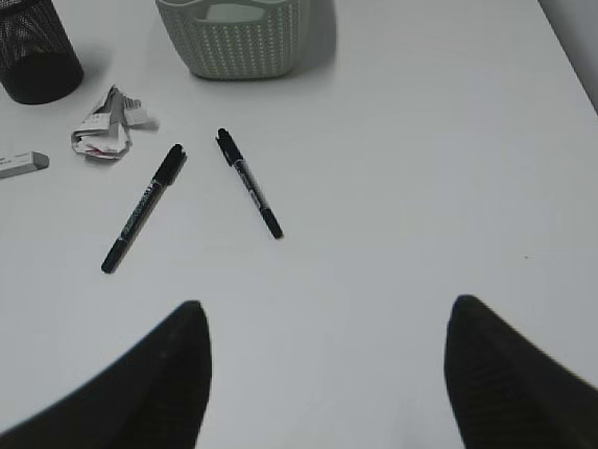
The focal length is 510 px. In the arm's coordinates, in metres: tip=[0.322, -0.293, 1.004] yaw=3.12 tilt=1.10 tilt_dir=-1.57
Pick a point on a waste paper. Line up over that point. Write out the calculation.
Waste paper: pixel (104, 130)
Where the gripper would land: below the picture
Offset right in the picture ≈ -0.206 m
Offset up in the picture ≈ 0.308 m
Picture right, in the arm's axes = (cos(yaw), sin(yaw)) = (cos(3.12), sin(3.12)) = (-1.000, 0.022)
Picture up, in the arm's axes = (-sin(yaw), cos(yaw)) = (-0.022, -1.000)
Move = offset right * picture right + offset up * picture up = -0.206 * (-1.000, 0.022) + 0.308 * (-0.022, -1.000) = (0.199, -0.313) m
Goal = tip + move = (0.322, -0.293) + (0.199, -0.313) = (0.521, -0.606) m
Distance to move = sqrt(0.199^2 + (-0.313)^2) = 0.371 m
Lined up before moving (within 0.02 m)? 0.371 >= 0.02, so no
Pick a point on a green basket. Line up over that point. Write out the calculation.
Green basket: pixel (236, 36)
Where the gripper would land: below the picture
Offset right in the picture ≈ -0.088 m
Offset up in the picture ≈ 0.388 m
Picture right, in the arm's axes = (cos(yaw), sin(yaw)) = (cos(3.12), sin(3.12)) = (-1.000, 0.022)
Picture up, in the arm's axes = (-sin(yaw), cos(yaw)) = (-0.022, -1.000)
Move = offset right * picture right + offset up * picture up = -0.088 * (-1.000, 0.022) + 0.388 * (-0.022, -1.000) = (0.079, -0.390) m
Goal = tip + move = (0.322, -0.293) + (0.079, -0.390) = (0.401, -0.683) m
Distance to move = sqrt(0.079^2 + (-0.390)^2) = 0.398 m
Lined up before moving (within 0.02 m)? 0.398 >= 0.02, so no
